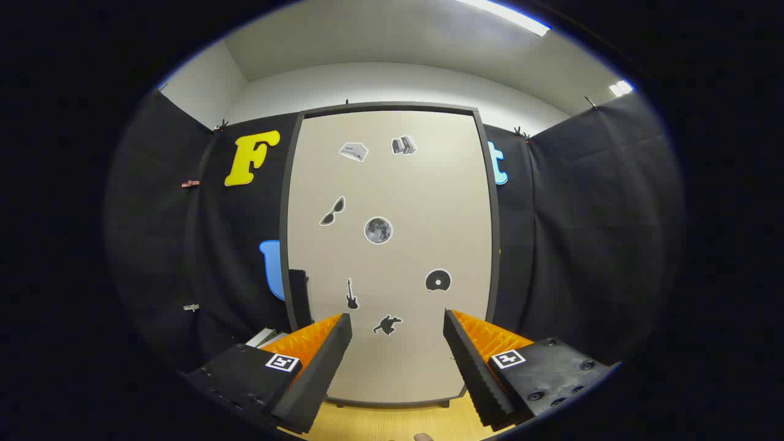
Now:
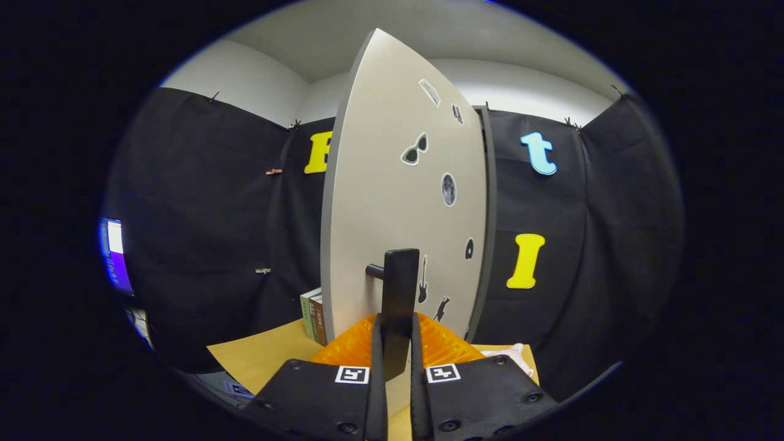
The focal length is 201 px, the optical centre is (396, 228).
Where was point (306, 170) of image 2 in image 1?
[227, 182]
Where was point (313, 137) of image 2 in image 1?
[239, 140]
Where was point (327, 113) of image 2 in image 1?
[259, 113]
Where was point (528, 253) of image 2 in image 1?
hidden
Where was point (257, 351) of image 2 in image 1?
out of view
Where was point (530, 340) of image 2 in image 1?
hidden
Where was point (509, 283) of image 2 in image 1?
hidden
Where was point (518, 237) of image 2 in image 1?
hidden
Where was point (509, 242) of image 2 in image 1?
hidden
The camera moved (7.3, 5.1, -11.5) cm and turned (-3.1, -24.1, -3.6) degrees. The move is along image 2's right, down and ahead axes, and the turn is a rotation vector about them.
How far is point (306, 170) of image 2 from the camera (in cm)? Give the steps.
In image 1: (227, 182)
Lens distortion: too large to triangulate
Estimated depth: about 98.6 cm
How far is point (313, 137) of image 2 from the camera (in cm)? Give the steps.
In image 1: (239, 140)
Lens distortion: too large to triangulate
Estimated depth: about 98.0 cm
